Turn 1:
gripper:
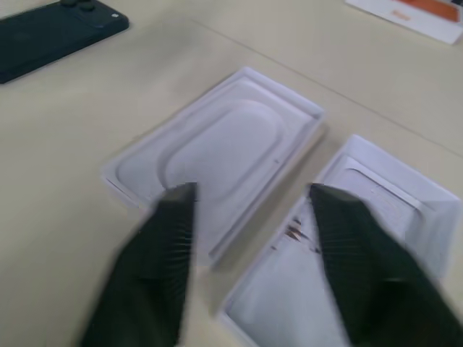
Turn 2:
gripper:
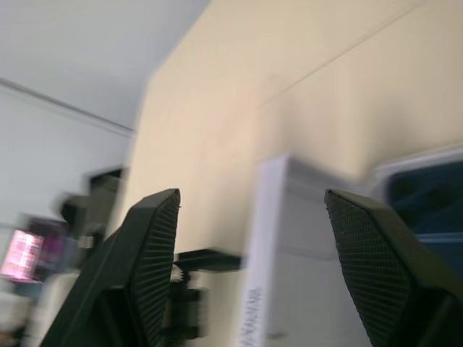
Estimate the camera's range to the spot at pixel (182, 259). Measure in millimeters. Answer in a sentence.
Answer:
The camera sees the spot at pixel (182, 259) at a depth of 218 mm.
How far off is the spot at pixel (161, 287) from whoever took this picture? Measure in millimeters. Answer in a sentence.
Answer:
The spot at pixel (161, 287) is at a depth of 74 mm.
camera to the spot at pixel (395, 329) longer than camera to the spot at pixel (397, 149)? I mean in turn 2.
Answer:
No.
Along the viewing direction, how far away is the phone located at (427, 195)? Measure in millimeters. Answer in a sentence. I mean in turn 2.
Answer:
The scene depth at the phone located at (427, 195) is 166 mm.
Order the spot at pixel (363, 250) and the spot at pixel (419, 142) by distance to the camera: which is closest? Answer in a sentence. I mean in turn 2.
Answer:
Of the spot at pixel (363, 250) and the spot at pixel (419, 142), nearest the camera position is the spot at pixel (363, 250).
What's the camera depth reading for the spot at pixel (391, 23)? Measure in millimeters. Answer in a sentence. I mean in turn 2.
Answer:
The distance from the camera to the spot at pixel (391, 23) comes out to 220 mm.
